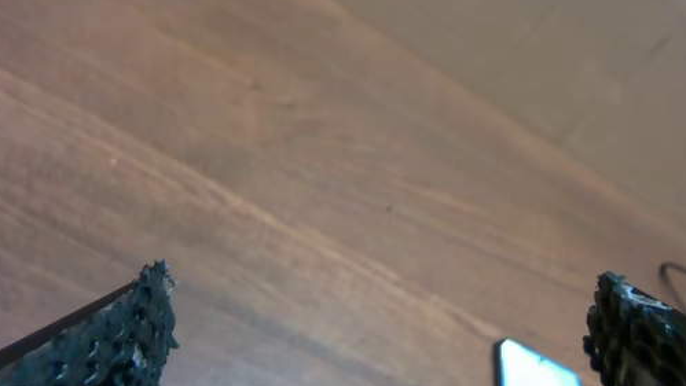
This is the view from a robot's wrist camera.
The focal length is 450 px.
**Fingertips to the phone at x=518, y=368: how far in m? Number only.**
0.271

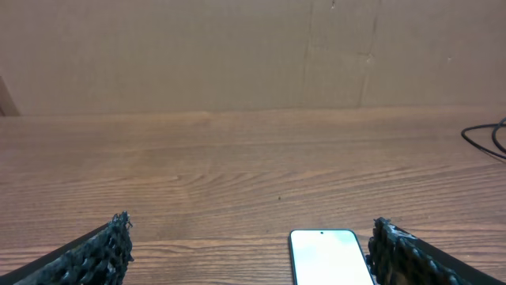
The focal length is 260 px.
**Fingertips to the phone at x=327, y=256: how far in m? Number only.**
0.215

